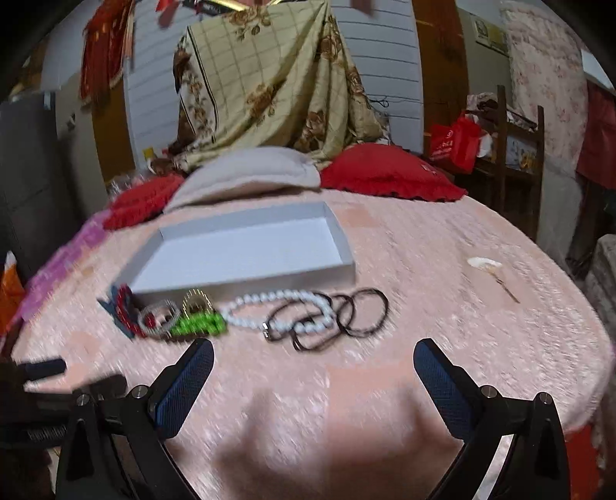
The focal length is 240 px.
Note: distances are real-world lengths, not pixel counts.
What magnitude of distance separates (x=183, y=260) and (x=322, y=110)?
3.157 ft

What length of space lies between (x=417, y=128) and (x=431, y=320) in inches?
53.02

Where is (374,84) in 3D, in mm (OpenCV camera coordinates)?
(343, -1010, 943)

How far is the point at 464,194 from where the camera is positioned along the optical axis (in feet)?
1.692

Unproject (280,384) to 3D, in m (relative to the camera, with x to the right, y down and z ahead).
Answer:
(-0.023, 0.089, 0.176)

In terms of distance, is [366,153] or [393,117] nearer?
[366,153]

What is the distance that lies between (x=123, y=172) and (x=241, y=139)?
35.62 inches

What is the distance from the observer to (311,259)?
1.053 ft

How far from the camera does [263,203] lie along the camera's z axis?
1.741ft

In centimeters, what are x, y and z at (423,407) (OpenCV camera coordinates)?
(8.5, 10.1, 14.3)

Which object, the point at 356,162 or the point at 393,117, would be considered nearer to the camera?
the point at 356,162

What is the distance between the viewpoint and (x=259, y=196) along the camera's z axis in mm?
580

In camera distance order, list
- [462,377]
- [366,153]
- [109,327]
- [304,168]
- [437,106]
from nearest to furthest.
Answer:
[462,377]
[109,327]
[304,168]
[366,153]
[437,106]

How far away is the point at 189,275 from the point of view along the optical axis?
310 mm

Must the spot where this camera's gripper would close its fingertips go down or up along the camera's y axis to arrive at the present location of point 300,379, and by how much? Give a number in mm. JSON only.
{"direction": "down", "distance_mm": 49}

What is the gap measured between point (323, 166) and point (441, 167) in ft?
2.059

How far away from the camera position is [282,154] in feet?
1.876

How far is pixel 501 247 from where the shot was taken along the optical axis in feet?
1.027

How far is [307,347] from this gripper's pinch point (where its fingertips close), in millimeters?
80

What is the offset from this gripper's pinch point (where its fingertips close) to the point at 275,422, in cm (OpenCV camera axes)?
(-2.6, 7.3, 1.9)

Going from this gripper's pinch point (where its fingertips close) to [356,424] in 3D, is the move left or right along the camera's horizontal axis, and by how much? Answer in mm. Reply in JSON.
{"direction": "right", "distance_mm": 32}

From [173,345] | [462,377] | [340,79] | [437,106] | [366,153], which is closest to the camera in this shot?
[462,377]

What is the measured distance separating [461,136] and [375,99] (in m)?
0.496

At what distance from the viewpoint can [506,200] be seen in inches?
31.35

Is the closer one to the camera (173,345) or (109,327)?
(173,345)

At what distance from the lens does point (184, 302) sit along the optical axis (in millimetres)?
240

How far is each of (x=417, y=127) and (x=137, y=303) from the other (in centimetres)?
148.2
